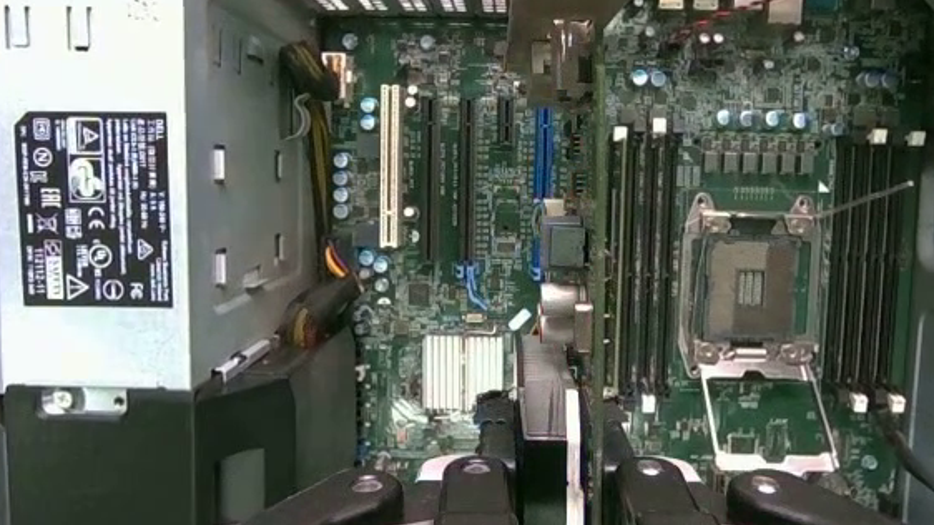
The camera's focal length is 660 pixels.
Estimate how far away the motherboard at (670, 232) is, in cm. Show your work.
True size ≈ 31.4 cm
Endpoints: (333, 211), (911, 247)
Apparent size = √((911 − 333)² + (247 − 211)²) = 579 px
Distance = focal length × true size / apparent size = 660 × 31.4 / 579 = 35.8 cm
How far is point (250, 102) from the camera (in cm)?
26.4
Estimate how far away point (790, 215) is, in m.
0.352
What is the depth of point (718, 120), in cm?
34.7
